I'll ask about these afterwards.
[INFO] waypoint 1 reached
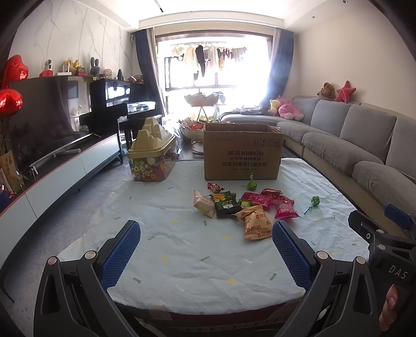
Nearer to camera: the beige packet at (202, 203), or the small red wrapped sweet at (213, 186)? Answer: beige packet
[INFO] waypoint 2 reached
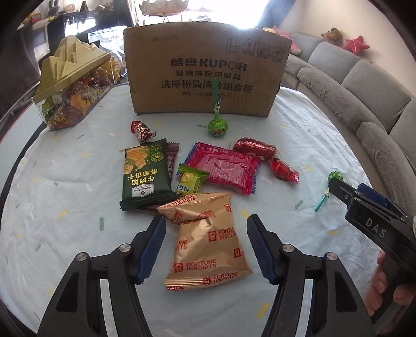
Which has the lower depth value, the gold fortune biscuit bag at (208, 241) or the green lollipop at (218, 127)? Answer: gold fortune biscuit bag
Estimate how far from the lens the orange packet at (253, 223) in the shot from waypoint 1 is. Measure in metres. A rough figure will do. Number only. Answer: 0.27
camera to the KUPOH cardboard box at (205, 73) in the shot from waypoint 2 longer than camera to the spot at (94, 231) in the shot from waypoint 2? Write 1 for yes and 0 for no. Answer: 1
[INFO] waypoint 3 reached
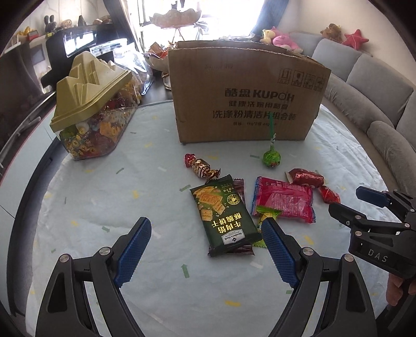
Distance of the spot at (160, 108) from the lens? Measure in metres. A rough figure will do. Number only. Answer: 0.34
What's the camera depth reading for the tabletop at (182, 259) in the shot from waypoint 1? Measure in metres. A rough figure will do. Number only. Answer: 0.24
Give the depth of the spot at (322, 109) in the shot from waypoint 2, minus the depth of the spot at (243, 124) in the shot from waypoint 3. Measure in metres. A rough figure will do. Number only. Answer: 0.55
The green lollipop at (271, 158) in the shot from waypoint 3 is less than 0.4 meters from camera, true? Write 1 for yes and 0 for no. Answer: 1
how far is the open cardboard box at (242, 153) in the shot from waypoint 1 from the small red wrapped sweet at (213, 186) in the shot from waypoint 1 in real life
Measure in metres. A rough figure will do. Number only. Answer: 0.13
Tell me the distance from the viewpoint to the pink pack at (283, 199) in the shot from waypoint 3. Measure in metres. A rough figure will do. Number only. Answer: 0.17
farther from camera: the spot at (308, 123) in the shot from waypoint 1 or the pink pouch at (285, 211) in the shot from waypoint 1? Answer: spot at (308, 123) in the shot from waypoint 1
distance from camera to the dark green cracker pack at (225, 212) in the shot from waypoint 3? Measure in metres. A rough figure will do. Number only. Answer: 0.16
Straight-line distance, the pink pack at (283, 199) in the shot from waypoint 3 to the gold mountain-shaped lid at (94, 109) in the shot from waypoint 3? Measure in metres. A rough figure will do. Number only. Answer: 0.29
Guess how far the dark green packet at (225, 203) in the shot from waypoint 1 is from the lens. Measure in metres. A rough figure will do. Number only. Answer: 0.34
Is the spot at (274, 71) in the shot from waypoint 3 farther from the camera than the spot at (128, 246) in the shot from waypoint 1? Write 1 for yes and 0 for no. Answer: 1
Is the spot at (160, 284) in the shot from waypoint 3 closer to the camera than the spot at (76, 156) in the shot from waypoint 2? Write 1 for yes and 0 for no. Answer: 1
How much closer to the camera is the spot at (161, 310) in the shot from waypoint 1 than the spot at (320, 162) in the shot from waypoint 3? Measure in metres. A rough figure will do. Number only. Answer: 0.07
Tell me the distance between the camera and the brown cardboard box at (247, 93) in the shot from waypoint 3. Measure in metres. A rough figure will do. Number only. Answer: 0.18
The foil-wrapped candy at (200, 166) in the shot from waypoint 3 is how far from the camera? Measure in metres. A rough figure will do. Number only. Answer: 0.20
